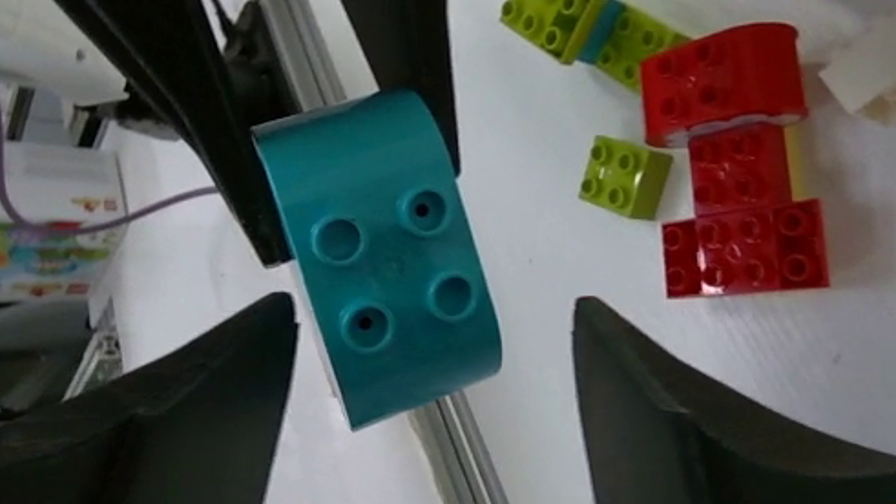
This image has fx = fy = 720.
- Suppose a person claims the small lime lego near (625, 172) is closer to the lens than the teal lego near (380, 256). Is that person right or wrong?
1: wrong
2: right
- 1
- Suppose the camera were aimed squarely at the small lime lego near (625, 172). Which way, right or left, should it pan to center the teal lego near (380, 256)?
1: right
2: left
- 2
- If the small lime lego near (625, 172) drifted to the left in the image and the teal lego near (380, 256) didn't move, would the two get closer horizontally?
1: yes
2: no
- 1
